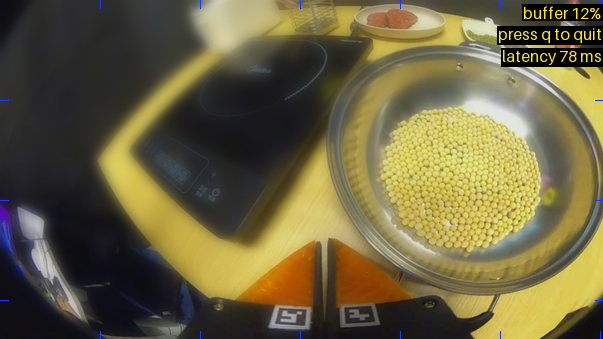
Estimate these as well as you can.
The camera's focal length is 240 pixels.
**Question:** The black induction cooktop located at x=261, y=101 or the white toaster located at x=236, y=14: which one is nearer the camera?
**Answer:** the black induction cooktop

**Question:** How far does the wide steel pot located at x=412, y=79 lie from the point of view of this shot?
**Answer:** 21.7 centimetres

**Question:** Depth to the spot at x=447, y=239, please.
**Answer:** 15.8 centimetres

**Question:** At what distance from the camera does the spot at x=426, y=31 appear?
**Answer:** 30.9 centimetres

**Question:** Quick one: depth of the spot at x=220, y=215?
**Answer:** 19.4 centimetres

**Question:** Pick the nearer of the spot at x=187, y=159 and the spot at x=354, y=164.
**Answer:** the spot at x=354, y=164

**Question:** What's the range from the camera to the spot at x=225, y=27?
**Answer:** 40.0 centimetres

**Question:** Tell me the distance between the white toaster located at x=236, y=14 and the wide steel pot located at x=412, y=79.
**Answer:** 43.5 centimetres

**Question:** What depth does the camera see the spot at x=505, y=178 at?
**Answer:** 16.2 centimetres

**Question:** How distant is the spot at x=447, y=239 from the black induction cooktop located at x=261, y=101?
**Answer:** 25.8 centimetres

